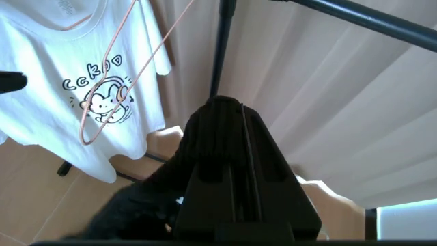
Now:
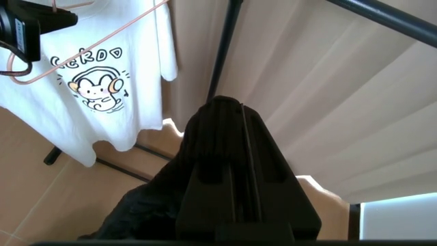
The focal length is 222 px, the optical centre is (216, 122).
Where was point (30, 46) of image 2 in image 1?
moved
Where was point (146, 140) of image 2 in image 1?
[156, 149]
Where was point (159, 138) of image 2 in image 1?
[168, 146]
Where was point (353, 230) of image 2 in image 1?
[370, 234]
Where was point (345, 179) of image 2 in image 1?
[357, 182]
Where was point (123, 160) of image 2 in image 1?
[135, 170]
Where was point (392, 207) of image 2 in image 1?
[409, 211]
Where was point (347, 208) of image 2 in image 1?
[362, 212]
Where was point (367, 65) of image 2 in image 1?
[369, 67]
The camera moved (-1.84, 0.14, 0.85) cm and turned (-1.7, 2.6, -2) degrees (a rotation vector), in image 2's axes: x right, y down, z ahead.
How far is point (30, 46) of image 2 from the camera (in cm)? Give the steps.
In image 1: it moved, so can't triangulate
Depth ~ 24.2 cm
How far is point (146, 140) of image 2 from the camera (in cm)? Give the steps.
In image 1: (156, 149)
Lens distortion: small
Without the rotation = (156, 149) rotated by (1.7, -2.6, 2) degrees = (144, 140)
Parallax in x = 144 - 146 = -2 px, too small to triangulate
Depth ~ 129.0 cm
